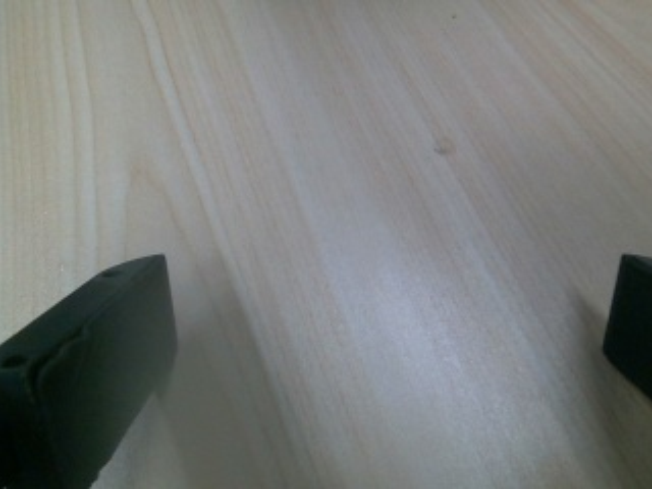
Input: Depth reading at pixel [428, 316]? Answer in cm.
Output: Estimated at 9.8 centimeters.
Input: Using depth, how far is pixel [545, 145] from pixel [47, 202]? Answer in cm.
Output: About 13.2 centimeters.
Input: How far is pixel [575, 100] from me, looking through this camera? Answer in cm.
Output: 12.4 centimeters or so.
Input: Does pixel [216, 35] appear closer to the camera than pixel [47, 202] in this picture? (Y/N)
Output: N.
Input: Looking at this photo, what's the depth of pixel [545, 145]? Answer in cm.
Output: It's about 11.7 centimeters away.
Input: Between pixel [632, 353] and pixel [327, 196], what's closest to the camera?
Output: The closer one is pixel [632, 353].
